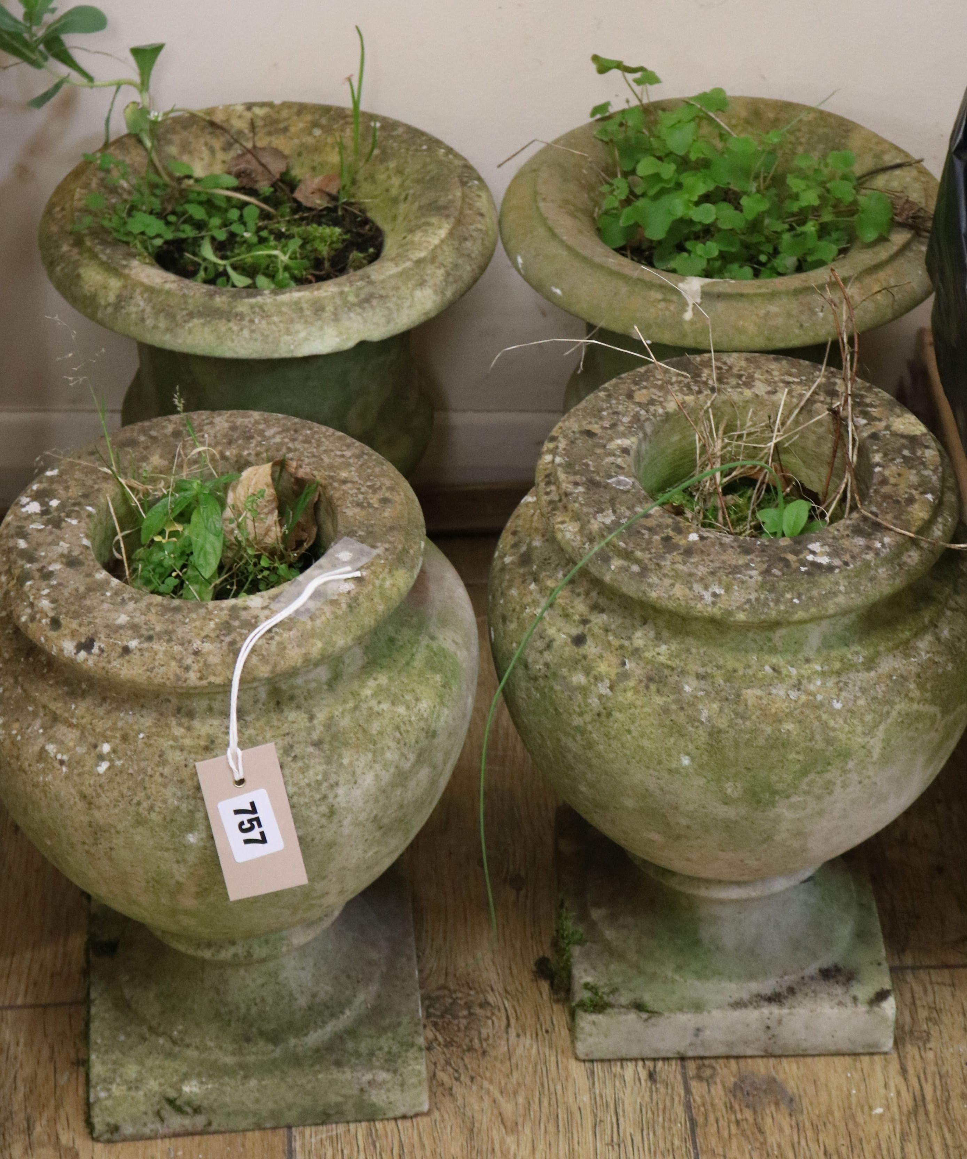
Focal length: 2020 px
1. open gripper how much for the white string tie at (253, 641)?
About 5 millimeters, judging by the image.
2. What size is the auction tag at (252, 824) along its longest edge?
77 millimeters or so.
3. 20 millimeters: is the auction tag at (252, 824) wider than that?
yes
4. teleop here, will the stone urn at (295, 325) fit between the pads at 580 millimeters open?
yes
